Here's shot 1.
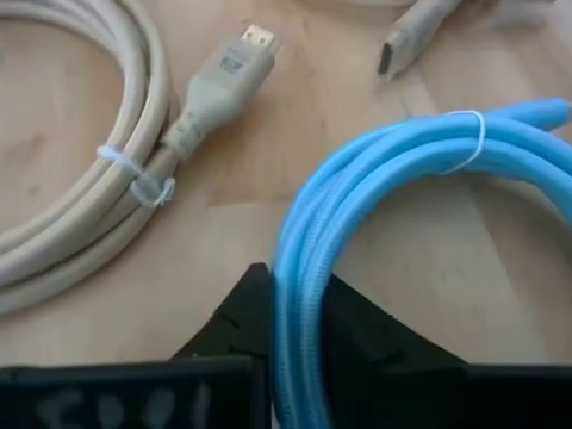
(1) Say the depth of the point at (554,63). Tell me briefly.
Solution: The point at (554,63) sits about 0.163 meters away.
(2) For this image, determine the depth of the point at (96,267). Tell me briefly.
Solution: Its depth is about 0.105 meters.
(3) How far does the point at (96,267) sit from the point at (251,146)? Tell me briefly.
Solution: It comes to 0.061 meters.
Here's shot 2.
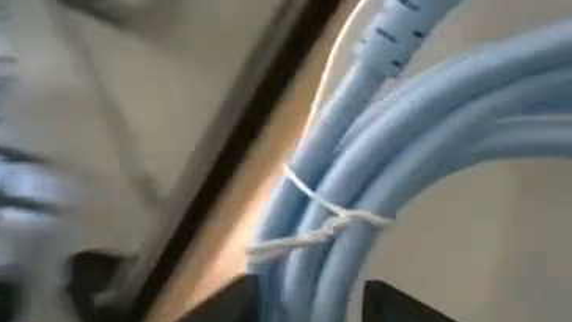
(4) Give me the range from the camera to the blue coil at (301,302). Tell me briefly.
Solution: Close to 0.101 meters.
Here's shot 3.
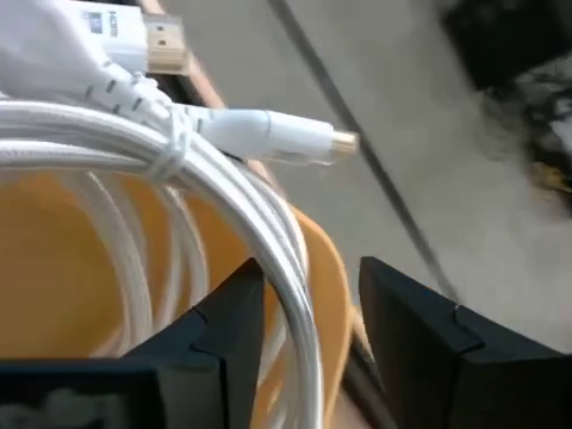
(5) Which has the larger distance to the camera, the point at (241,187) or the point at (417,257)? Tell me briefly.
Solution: I think the point at (417,257).
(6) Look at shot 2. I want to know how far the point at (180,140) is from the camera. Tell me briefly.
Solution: Around 2.097 meters.
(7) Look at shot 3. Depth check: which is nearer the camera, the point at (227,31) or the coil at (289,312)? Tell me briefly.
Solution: the coil at (289,312)
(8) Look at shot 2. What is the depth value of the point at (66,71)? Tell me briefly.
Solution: That's 3.323 meters.
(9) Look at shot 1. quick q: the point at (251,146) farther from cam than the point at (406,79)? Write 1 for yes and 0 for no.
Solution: 0
